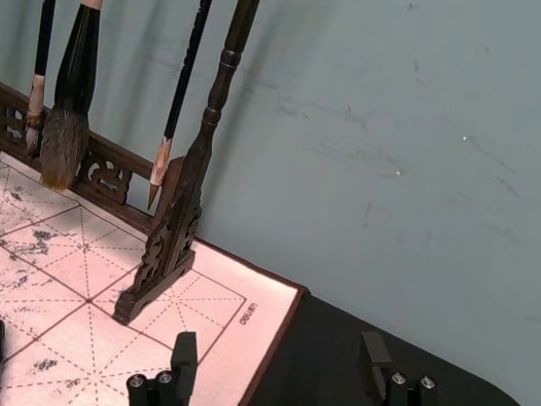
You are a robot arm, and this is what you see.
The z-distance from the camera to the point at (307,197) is 406 mm.
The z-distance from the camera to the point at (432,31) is 340 mm.
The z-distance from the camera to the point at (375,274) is 410 mm.
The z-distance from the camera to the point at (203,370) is 288 mm.
